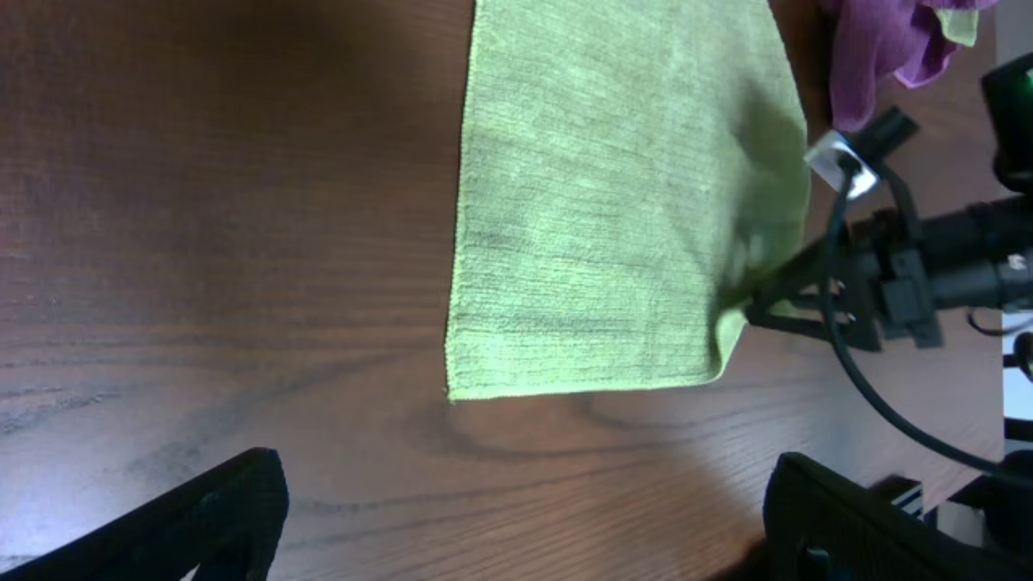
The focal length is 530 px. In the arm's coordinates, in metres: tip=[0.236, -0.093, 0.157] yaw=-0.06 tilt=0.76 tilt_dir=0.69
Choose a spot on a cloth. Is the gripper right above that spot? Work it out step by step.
Cloth: at (633, 175)
Going straight down, the gripper lands at: (304, 373)
Error right in the image ≈ 0.202 m
Error up in the image ≈ 0.118 m
Image right, in the arm's axes = (cos(yaw), sin(yaw)) = (cos(-0.06), sin(-0.06)) = (0.998, -0.060)
Image up, in the arm's axes = (-sin(yaw), cos(yaw)) = (0.060, 0.998)
Move = error right · image right + error up · image up = 0.202 · (0.998, -0.060) + 0.118 · (0.060, 0.998) = (0.209, 0.106) m
New position = tip + move = (0.236, -0.093) + (0.209, 0.106) = (0.445, 0.013) m
Distance to move = √(0.209² + 0.106²) = 0.234 m
Lined up (within 0.02 m)? 0.234 ≥ 0.02, so no
